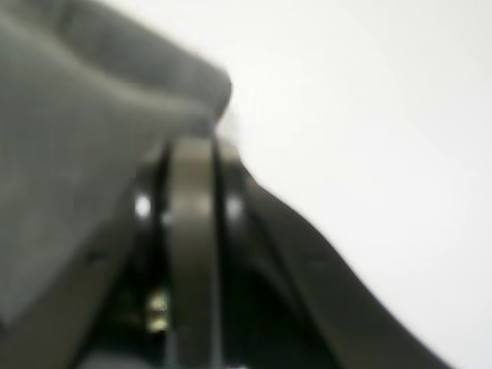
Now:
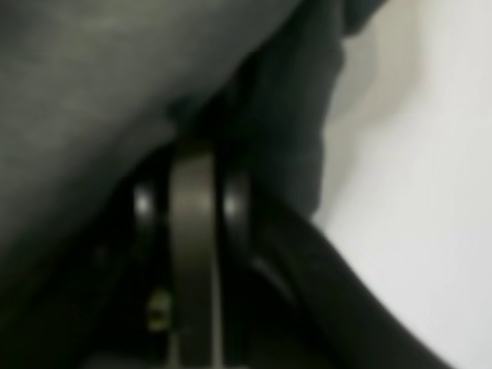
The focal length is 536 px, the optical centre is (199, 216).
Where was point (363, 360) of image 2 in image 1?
on the gripper
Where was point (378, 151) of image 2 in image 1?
out of view
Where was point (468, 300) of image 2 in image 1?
out of view
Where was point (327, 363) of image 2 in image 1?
on the gripper
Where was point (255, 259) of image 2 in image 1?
on the gripper
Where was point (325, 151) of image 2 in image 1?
out of view
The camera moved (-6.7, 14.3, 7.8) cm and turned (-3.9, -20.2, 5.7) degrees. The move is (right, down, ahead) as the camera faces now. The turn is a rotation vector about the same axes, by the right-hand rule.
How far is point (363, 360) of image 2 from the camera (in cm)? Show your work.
Same point in image 1: it moves with the camera, so can't triangulate
Depth by eye: about 6.2 cm
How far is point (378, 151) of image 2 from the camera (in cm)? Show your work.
Same point in image 1: out of view, so can't triangulate
Depth by eye: about 12.2 cm
